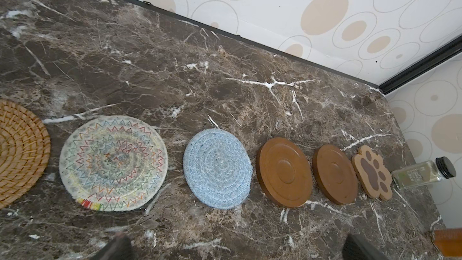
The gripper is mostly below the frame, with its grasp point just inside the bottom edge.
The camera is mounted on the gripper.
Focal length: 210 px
(1) Q: lateral offset of the wooden disc near column 282, row 165 from the end effector's fingertips. I need it in inches. Digits only. Count right as positive.
Solution: 3.0
(2) How far ahead of your fingertips is the wooden disc near column 282, row 165, counting only the way the gripper faces in inches? Digits only.
Solution: 9.1
